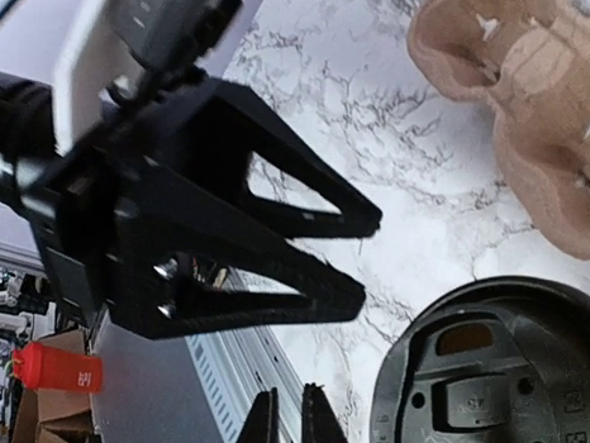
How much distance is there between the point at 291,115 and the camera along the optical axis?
17.34 inches

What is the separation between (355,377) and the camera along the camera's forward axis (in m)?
0.291

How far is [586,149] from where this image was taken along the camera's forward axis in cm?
19.6

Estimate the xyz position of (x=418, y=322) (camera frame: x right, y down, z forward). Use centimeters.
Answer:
(3.7, 3.0, 12.6)

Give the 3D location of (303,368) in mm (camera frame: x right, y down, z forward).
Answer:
(7, 116, 333)

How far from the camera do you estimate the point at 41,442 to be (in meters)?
0.739

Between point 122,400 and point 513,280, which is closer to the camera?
point 513,280

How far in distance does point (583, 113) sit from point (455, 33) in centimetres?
11.0

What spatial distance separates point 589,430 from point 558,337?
0.080ft

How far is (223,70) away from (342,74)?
311 mm

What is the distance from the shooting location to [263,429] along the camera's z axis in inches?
3.08

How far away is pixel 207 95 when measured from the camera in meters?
0.155

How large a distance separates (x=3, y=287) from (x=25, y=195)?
51.62 inches

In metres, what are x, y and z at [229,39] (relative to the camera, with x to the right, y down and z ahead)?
(-0.099, -0.275, 0.620)

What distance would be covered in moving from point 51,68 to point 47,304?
0.929m

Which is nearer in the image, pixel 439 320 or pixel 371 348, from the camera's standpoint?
pixel 439 320

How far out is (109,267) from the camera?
0.128 m

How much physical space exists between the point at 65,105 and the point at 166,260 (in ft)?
0.182

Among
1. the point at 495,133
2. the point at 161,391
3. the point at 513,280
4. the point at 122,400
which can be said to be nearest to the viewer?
the point at 513,280

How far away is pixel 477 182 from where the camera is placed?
0.253 meters

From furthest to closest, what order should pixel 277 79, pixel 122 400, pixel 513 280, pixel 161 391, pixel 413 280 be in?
pixel 122 400
pixel 161 391
pixel 277 79
pixel 413 280
pixel 513 280

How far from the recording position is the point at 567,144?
205 mm

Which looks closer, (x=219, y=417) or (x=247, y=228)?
(x=247, y=228)
